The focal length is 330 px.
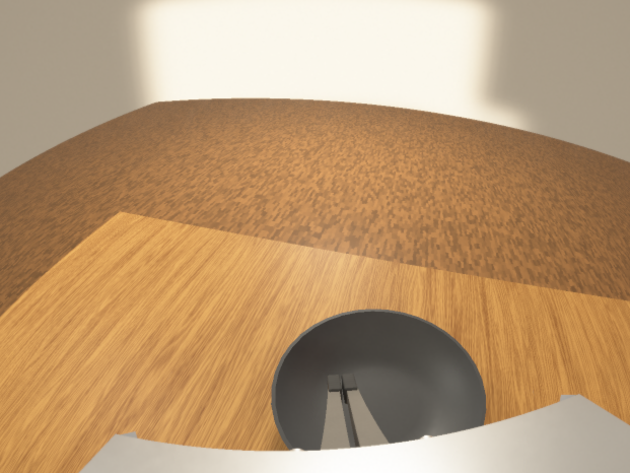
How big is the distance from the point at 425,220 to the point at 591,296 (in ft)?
4.592

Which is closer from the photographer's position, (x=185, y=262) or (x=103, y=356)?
(x=103, y=356)

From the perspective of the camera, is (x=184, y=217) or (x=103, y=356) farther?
(x=184, y=217)

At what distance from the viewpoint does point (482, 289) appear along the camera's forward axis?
344 millimetres

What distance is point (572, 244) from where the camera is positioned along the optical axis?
150.4 centimetres

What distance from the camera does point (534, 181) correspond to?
2.237 meters

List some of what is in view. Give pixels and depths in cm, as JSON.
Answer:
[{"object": "bowl", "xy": [389, 375], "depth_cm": 25.6}]

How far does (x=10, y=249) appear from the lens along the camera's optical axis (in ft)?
4.753

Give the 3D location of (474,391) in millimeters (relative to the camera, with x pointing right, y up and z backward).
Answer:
(125, -121, -214)

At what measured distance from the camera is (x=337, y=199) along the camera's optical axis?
1878mm

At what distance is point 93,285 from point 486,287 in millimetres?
485

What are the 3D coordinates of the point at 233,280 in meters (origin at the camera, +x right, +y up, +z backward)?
(-0.093, -0.050, -0.362)

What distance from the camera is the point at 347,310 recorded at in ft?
1.069

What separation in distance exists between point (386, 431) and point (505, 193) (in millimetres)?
2262

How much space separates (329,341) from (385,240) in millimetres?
1311

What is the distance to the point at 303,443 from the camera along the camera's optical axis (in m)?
0.194

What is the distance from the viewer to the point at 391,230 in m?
1.606

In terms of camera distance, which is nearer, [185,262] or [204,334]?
[204,334]
